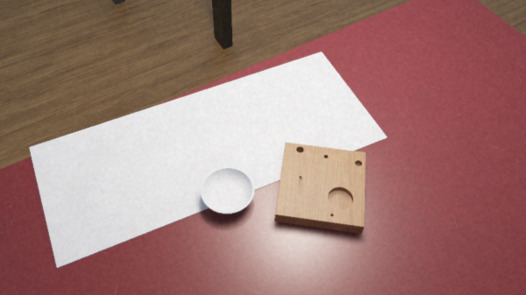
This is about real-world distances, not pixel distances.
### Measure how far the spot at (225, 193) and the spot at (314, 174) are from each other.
about 145 mm

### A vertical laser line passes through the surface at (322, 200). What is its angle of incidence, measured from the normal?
about 0°

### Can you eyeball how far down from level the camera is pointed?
about 55°

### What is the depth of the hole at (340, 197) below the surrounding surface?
about 10 mm

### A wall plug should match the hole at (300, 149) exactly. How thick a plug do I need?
about 13 mm

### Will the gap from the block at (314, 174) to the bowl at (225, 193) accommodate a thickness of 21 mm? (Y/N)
Y

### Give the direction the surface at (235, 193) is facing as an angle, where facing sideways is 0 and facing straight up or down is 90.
about 90°

